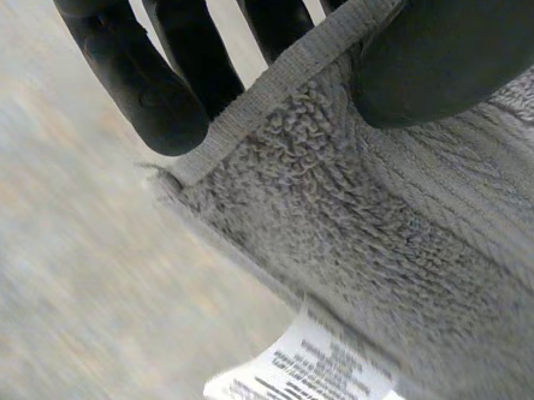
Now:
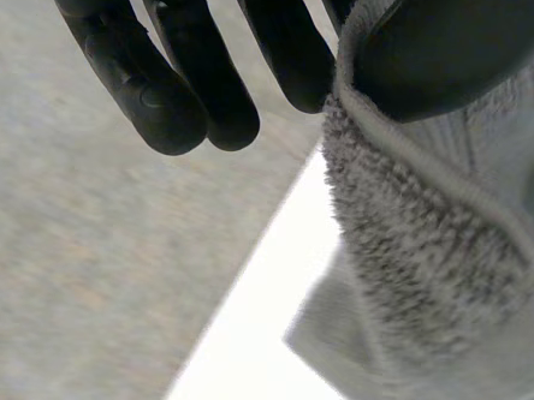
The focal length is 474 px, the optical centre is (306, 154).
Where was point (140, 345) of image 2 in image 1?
[234, 357]
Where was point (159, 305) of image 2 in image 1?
[259, 326]
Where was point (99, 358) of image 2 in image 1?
[197, 359]
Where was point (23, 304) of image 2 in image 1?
[148, 291]
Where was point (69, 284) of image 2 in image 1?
[189, 284]
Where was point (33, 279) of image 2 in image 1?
[161, 271]
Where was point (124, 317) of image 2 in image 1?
[227, 328]
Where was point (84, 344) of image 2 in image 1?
[188, 342]
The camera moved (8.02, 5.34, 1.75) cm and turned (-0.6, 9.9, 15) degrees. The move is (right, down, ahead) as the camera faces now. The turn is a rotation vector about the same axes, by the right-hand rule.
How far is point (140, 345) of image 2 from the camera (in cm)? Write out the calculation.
In image 1: (234, 357)
Lens distortion: small
With the camera's turn undone = (234, 357) rotated by (0.6, -9.9, -15) degrees = (206, 380)
Parallax in x = 206 - 140 = 66 px
Pixels from centre = 206 - 306 = -100 px
Depth = (focal length × move right - pixels from centre × move ahead) / parallax = (474 × 8.02 - (-100) × 1.75) / 66 = (3801.48 - (-175)) / 66 = 3976.48 / 66 = 60.2 cm
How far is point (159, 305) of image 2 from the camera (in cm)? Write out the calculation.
In image 1: (259, 326)
Lens distortion: small
With the camera's turn undone = (259, 326) rotated by (0.6, -9.9, -15) degrees = (223, 342)
Parallax in x = 223 - 159 = 64 px
Pixels from centre = 223 - 306 = -83 px
Depth = (focal length × move right - pixels from centre × move ahead) / parallax = (474 × 8.02 - (-83) × 1.75) / 64 = (3801.48 - (-145.25)) / 64 = 3946.73 / 64 = 61.7 cm
